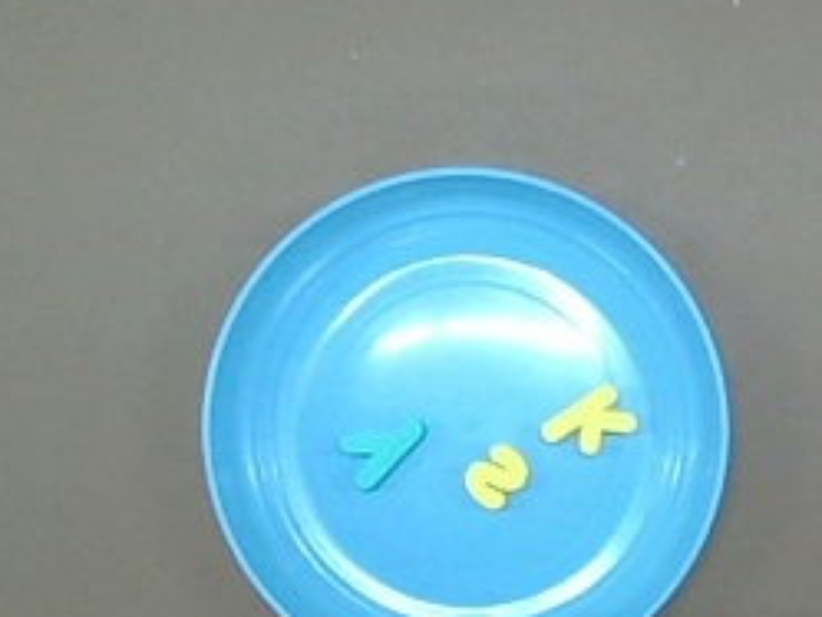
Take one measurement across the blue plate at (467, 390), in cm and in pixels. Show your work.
Real size ~ 19.6 cm
Edge pixels: (206, 430), (727, 430)
Apparent size = 727 - 206 = 521 px
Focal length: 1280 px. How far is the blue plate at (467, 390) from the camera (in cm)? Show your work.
Distance from the camera = focal length * real size / apparent size = 1280 * 19.6 / 521 = 48.2 cm
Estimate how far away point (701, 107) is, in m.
0.497
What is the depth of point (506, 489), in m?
0.495
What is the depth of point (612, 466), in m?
0.498
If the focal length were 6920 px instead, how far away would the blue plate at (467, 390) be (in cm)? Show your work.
Distance from the camera = focal length * real size / apparent size = 6920 * 19.6 / 521 = 260.3 cm
